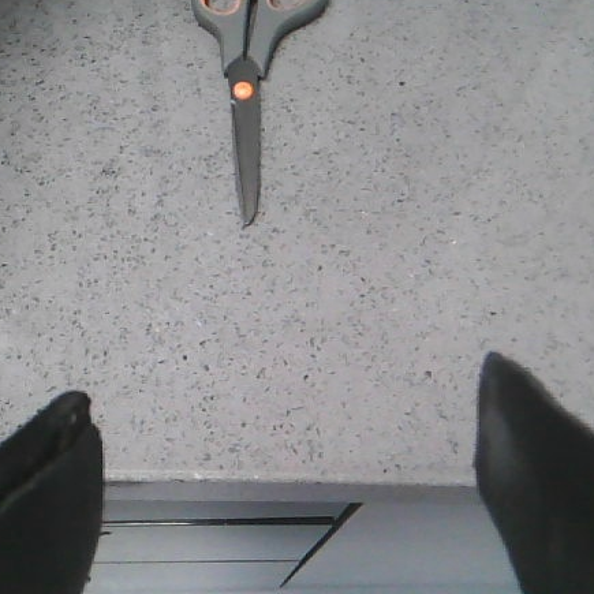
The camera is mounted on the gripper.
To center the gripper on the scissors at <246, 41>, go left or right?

Left, as far as I can tell.

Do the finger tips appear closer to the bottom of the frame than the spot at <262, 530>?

No.

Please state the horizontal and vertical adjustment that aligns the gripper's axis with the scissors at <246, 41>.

The gripper should go 24 mm to the left and 48 mm up.

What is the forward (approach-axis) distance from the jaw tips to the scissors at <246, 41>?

The scissors at <246, 41>: 293 mm.

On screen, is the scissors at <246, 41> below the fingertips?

No.

